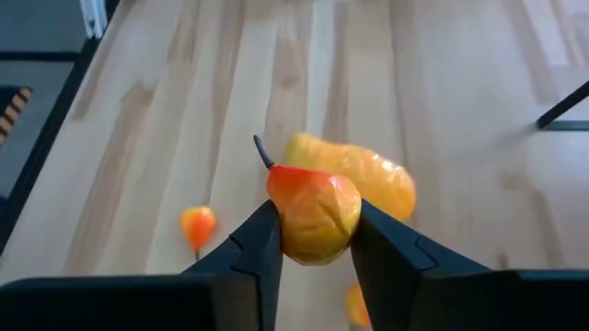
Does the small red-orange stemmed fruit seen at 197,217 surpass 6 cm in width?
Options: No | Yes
No

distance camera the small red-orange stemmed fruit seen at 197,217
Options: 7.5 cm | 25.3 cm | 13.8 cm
25.3 cm

